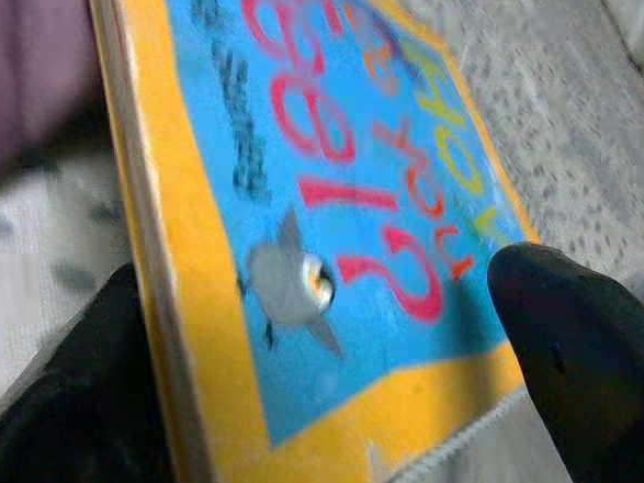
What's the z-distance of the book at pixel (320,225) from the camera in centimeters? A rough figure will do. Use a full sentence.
The range from the camera to the book at pixel (320,225) is 9 cm.
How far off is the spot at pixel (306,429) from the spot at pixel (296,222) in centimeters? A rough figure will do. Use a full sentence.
The actual distance between the spot at pixel (296,222) and the spot at pixel (306,429) is close to 4 cm.
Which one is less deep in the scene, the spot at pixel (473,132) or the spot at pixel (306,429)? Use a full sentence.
Of the two, the spot at pixel (473,132) and the spot at pixel (306,429), the one nearest the camera is the spot at pixel (306,429).
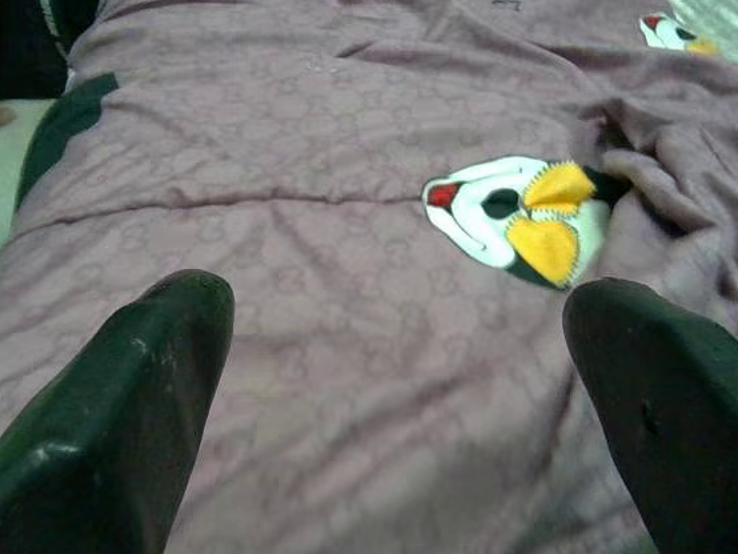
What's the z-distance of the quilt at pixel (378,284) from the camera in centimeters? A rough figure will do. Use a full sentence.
The range from the camera to the quilt at pixel (378,284) is 23 cm.
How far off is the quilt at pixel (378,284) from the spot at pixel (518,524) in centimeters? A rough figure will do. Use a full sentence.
The actual distance between the spot at pixel (518,524) and the quilt at pixel (378,284) is close to 11 cm.
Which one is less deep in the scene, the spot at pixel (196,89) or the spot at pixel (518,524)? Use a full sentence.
Of the two, the spot at pixel (196,89) and the spot at pixel (518,524), the one nearest the camera is the spot at pixel (518,524).
